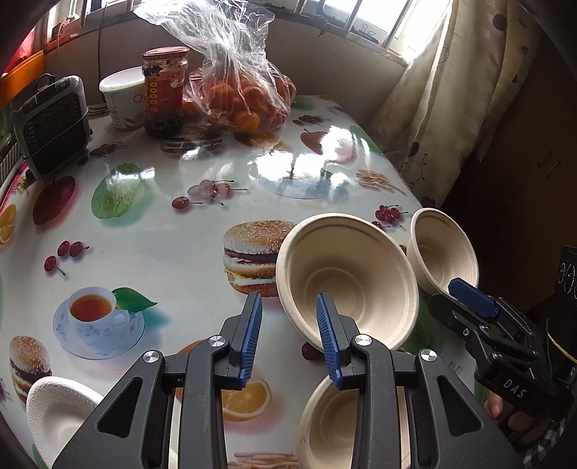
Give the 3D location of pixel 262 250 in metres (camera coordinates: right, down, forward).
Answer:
(-0.024, 0.008, 0.217)

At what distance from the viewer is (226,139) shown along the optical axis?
0.300 m

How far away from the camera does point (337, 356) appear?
0.071m

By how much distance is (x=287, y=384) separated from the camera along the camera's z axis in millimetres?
156

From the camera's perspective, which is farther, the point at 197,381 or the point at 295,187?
the point at 295,187

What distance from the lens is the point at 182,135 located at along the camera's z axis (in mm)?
280

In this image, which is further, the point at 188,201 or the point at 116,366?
the point at 188,201

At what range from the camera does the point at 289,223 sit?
0.244 meters

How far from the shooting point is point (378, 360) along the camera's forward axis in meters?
0.064

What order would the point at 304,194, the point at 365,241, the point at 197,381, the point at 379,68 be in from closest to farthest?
the point at 197,381 → the point at 365,241 → the point at 304,194 → the point at 379,68

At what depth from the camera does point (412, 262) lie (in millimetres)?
230

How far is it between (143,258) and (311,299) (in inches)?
6.37

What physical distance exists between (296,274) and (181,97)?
28.9cm

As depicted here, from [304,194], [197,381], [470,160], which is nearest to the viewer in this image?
[197,381]

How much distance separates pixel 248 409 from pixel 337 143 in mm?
406

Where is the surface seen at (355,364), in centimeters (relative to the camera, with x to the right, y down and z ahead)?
(2.4, 4.4, 6.8)

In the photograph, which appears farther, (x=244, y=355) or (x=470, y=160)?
(x=470, y=160)

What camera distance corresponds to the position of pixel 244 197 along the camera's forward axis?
0.246 metres

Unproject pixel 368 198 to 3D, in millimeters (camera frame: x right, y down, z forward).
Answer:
(119, -64, 307)

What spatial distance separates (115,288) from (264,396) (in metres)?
0.158

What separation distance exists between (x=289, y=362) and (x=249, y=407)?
5.2 cm

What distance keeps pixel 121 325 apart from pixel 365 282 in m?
0.234

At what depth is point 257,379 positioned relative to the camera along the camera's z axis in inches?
5.98
